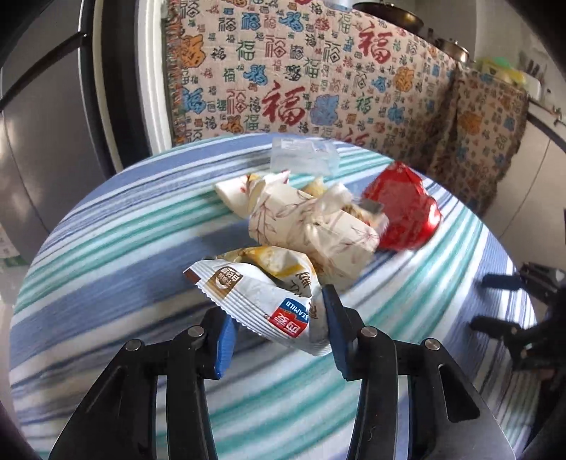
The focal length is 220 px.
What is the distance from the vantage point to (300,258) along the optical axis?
0.353ft

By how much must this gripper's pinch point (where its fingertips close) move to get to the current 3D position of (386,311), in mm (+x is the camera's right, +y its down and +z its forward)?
(75, 23, 4)

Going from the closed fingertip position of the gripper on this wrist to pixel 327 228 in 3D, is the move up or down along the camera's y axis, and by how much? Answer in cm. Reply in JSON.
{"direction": "up", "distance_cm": 3.7}

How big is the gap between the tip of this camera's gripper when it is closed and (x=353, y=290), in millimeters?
56

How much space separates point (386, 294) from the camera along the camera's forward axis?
0.477 feet

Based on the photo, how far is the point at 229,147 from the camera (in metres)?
0.305

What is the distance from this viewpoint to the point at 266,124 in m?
0.510

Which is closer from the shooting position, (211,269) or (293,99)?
(211,269)

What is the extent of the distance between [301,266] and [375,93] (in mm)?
635

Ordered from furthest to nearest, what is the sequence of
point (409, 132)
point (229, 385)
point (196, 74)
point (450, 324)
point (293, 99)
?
point (409, 132), point (293, 99), point (196, 74), point (450, 324), point (229, 385)

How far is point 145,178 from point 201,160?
0.081m

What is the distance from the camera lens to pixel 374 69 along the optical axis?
433 millimetres

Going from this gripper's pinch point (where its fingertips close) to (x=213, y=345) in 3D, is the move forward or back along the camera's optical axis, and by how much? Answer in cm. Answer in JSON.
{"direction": "back", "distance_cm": 6.0}

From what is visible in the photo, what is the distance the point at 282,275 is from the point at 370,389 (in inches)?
2.65

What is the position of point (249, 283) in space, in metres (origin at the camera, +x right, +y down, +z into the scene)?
(-0.014, 0.023, 0.093)

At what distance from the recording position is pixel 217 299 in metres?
0.087

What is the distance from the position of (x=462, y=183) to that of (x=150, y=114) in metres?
1.000

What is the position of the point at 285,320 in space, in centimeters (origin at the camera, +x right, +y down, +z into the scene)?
(0.2, 3.8, 8.7)

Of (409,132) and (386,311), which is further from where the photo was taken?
(409,132)

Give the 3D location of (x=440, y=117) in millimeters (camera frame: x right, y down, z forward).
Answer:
(607, -436, 570)

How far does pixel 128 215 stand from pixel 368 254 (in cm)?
22.1

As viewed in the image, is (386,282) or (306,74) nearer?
(386,282)

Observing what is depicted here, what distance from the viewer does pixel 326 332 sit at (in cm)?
9.1

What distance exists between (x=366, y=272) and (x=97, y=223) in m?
0.270

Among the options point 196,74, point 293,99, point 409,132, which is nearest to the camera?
point 196,74

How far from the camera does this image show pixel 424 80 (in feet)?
1.498

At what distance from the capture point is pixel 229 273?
9.5 cm
